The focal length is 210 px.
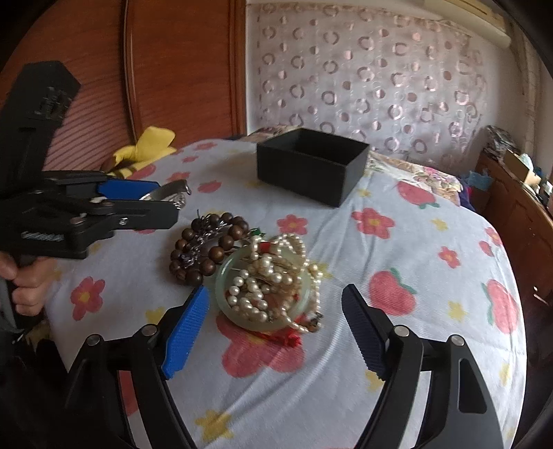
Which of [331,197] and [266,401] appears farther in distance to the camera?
[331,197]

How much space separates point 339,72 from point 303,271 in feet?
6.714

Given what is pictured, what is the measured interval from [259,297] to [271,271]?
2.1 centimetres

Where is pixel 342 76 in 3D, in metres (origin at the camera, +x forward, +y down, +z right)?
(1.471, -1.414, 0.603)

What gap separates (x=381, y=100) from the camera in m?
1.457

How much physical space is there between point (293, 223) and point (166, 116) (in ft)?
3.022

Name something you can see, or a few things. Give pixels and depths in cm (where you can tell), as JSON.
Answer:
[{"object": "wooden headboard", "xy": [173, 69], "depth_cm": 67.5}, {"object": "pale green jade bangle", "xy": [221, 293]}, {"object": "brown wooden bead bracelet", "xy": [182, 246]}, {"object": "pearl necklace", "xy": [256, 276]}]

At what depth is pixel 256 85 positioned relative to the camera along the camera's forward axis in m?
1.855

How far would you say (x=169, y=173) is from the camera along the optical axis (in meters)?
0.333

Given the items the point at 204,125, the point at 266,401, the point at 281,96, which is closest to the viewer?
the point at 266,401

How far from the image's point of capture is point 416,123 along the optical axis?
141.8 cm

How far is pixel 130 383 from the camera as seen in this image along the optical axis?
0.095m

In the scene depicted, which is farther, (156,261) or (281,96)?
(281,96)

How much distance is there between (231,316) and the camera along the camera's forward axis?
0.138m

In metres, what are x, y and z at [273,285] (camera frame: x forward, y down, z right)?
(0.155, 0.039, -0.001)

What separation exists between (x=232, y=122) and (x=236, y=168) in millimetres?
1098

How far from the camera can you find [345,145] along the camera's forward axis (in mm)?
304

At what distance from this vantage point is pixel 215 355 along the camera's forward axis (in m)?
0.124
